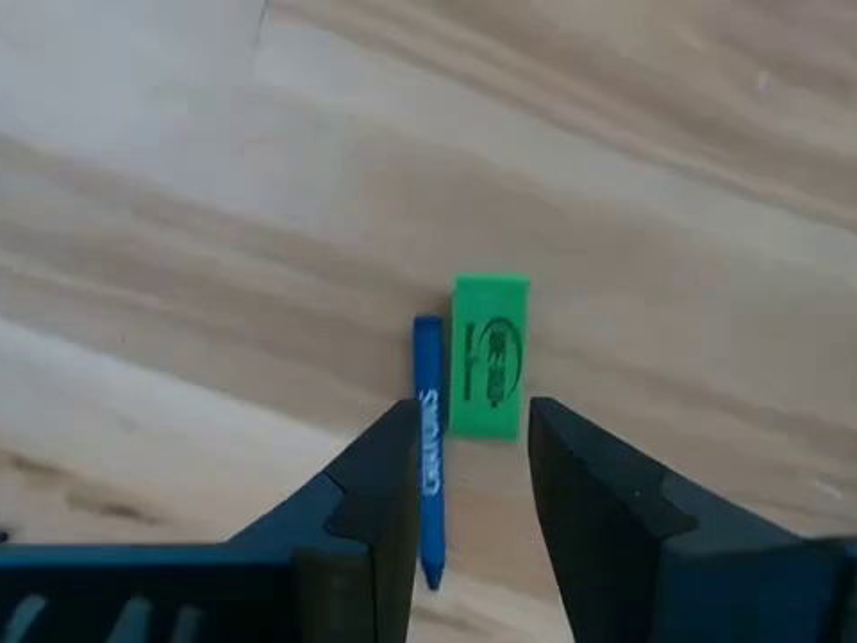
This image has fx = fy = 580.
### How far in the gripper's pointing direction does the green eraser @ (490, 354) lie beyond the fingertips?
Around 1.9 inches.

